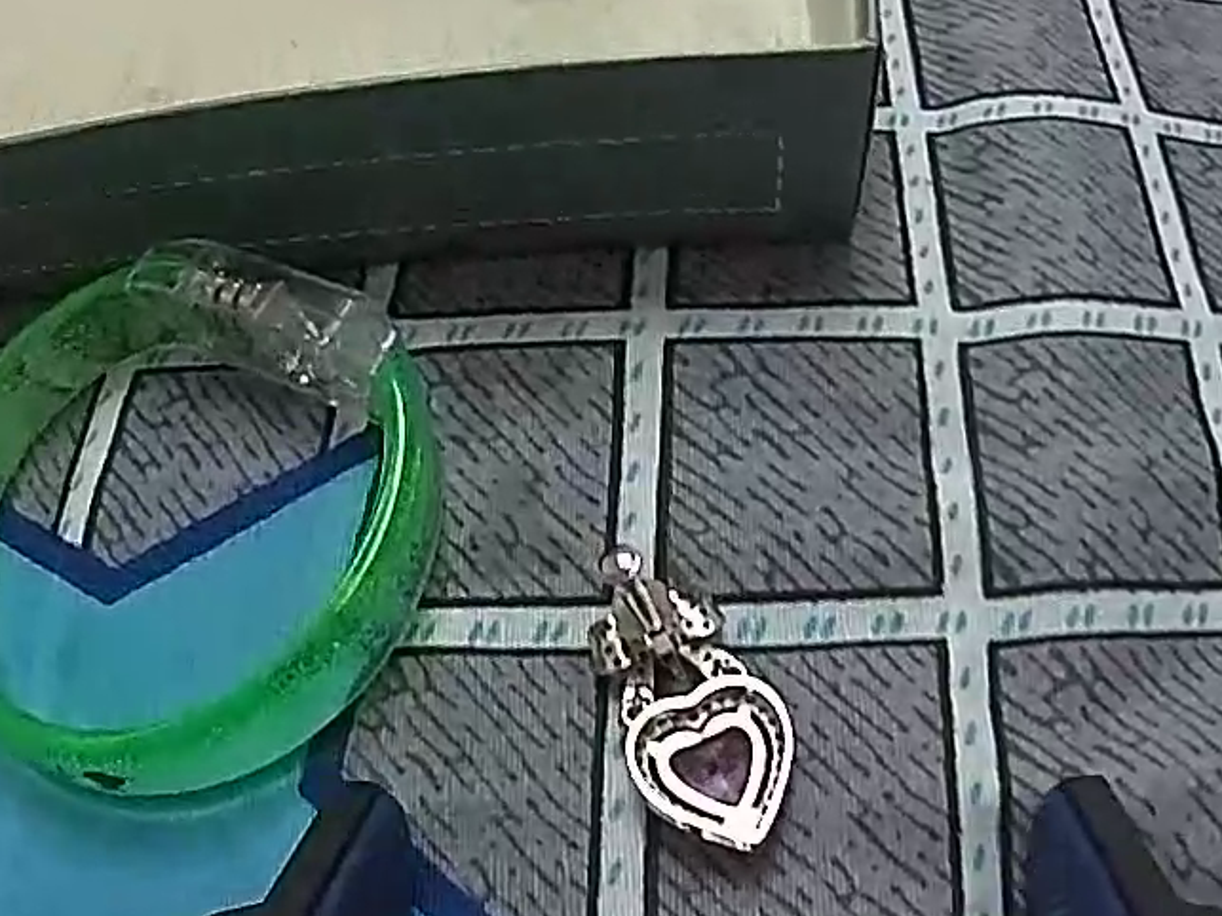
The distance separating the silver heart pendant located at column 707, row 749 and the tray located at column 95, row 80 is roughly 16.7 cm.
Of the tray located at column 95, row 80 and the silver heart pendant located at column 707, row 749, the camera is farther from the tray.
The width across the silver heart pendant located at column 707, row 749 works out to 2.1 cm.
